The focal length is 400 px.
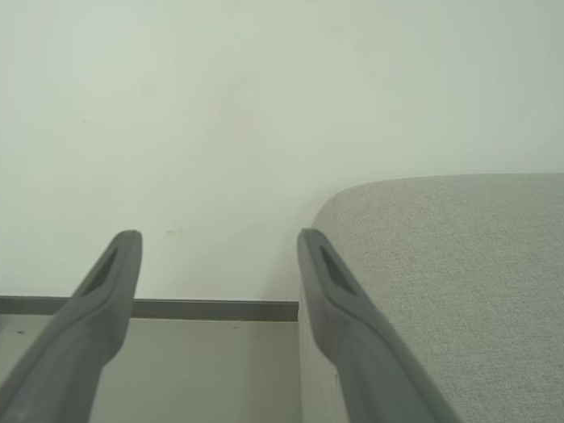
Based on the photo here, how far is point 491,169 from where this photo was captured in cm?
60.6

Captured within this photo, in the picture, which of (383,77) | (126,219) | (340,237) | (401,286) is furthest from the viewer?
(126,219)

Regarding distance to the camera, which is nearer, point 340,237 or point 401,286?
point 401,286

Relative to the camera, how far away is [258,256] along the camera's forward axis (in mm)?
701

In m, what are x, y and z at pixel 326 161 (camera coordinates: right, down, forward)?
(0.065, -0.074, 0.609)

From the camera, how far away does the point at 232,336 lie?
2.406 ft

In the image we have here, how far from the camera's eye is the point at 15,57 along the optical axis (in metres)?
0.538

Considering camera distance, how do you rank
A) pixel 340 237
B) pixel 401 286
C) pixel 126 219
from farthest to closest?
pixel 126 219 → pixel 340 237 → pixel 401 286

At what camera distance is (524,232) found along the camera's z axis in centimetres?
39.4

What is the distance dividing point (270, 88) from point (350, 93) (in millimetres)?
108

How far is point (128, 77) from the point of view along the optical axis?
1.805 ft

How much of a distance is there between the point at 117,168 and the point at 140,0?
24.8cm

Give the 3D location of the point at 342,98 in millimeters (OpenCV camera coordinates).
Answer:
(81, -154, 561)

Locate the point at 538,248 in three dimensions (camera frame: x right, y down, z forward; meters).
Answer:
(0.226, 0.033, 0.373)

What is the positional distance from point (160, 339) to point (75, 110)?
43.4 cm

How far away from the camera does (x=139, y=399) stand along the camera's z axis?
606 millimetres

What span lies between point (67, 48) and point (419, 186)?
504 millimetres

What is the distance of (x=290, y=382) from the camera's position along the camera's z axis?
0.640m

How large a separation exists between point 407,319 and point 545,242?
0.530 ft

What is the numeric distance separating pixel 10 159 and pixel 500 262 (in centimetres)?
70.1

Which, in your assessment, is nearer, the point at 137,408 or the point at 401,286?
the point at 401,286

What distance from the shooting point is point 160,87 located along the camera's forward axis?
0.557m

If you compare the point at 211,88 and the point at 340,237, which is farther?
the point at 211,88
